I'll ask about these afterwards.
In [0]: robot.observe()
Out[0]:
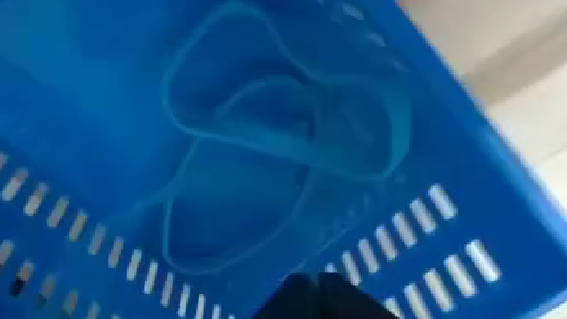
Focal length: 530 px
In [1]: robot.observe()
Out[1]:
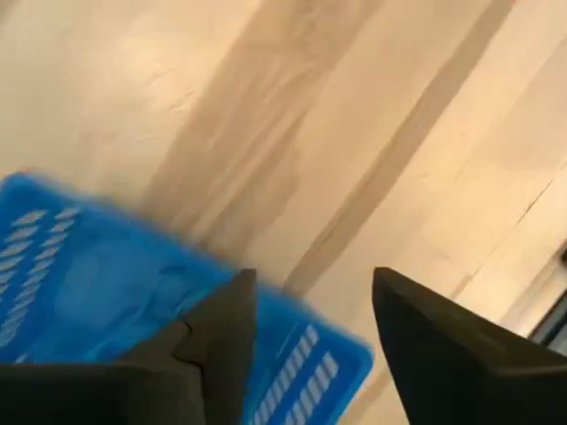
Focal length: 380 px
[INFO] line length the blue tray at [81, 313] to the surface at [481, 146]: 0.234 metres
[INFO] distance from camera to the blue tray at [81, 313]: 0.196 metres
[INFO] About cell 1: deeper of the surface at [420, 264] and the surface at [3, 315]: the surface at [420, 264]
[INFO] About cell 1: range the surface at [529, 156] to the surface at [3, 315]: 0.281 metres
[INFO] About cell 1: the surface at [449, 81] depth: 0.204 metres
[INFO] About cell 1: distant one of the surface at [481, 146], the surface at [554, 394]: the surface at [481, 146]
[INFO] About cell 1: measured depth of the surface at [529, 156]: 0.218 metres
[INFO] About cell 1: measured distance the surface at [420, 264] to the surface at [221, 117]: 0.138 metres
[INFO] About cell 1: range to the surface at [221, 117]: 0.192 metres
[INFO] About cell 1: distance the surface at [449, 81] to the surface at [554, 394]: 0.193 metres
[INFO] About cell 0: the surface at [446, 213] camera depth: 0.149 metres
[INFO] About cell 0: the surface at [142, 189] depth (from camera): 0.165 metres
